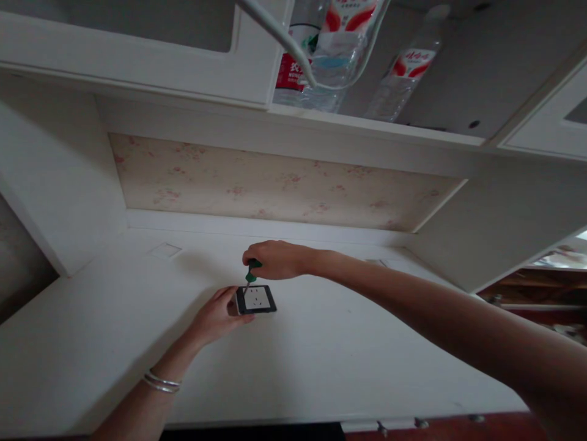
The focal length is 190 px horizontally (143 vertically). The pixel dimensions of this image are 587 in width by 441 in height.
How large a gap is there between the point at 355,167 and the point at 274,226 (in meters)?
0.390

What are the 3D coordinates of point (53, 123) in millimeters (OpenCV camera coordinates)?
(-484, -262, 287)

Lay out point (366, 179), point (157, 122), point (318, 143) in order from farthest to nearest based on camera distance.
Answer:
point (366, 179)
point (318, 143)
point (157, 122)

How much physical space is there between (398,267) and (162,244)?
0.909m

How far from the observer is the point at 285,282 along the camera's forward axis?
51.3 cm

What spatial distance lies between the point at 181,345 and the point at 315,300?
1.062 feet

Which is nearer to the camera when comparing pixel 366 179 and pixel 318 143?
pixel 318 143

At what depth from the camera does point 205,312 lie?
1.145 ft

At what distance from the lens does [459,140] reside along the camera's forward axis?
1.256 ft

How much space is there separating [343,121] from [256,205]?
0.453 meters

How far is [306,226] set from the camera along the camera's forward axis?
79.5cm

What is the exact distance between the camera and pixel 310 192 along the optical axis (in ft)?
2.348

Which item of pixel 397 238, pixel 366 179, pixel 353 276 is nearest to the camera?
pixel 353 276

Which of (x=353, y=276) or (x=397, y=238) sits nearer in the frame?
(x=353, y=276)

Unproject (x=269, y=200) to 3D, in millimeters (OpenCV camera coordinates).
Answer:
(-90, -98, 690)

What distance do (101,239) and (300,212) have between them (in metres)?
0.671

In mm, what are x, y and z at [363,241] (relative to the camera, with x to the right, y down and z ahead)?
(283, 119, 884)

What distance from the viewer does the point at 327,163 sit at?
655 mm

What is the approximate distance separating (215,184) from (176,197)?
0.156 m

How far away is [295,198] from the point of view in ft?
2.342

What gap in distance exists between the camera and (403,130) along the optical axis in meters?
0.355

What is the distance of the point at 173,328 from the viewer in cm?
32.5
